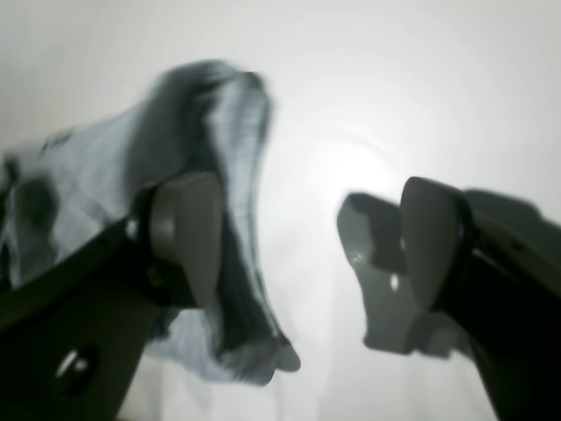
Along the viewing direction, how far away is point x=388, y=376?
18.2 cm
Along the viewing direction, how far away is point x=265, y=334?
22.5 cm
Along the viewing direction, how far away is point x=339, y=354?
20.0 cm
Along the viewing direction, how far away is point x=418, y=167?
17.5 cm
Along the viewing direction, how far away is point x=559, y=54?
13.9 cm
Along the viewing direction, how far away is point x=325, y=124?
20.8 cm
